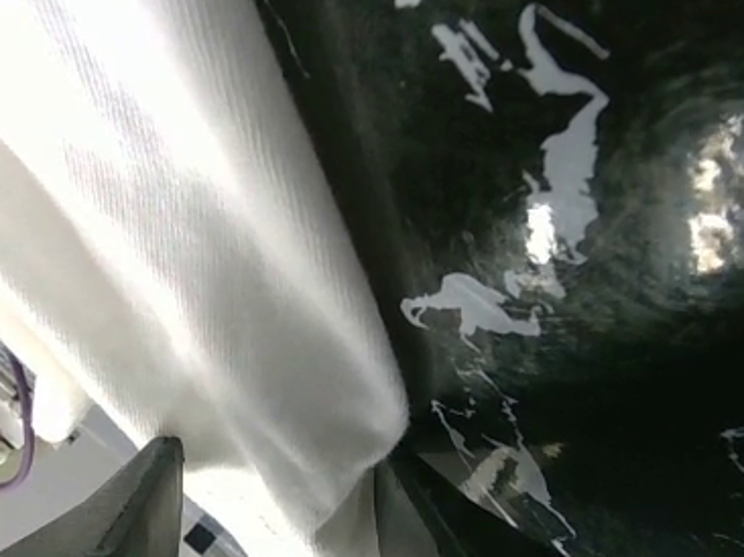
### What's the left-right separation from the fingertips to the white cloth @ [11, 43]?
left: 3.0 centimetres

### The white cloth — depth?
9.0 centimetres

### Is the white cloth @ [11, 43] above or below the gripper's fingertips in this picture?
above

